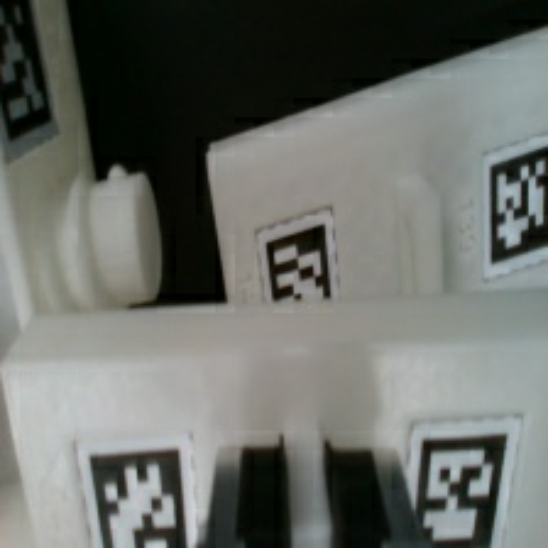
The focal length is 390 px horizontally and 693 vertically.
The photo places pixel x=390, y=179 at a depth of 12 centimeters.
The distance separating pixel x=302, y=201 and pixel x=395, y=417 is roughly 6 centimeters.
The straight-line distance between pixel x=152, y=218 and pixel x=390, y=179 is 7 centimeters.
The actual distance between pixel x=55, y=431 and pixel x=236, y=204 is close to 7 centimeters.
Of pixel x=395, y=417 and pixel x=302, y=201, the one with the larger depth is pixel x=302, y=201.
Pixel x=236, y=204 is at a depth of 13 centimeters.
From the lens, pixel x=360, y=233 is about 13 centimeters away.
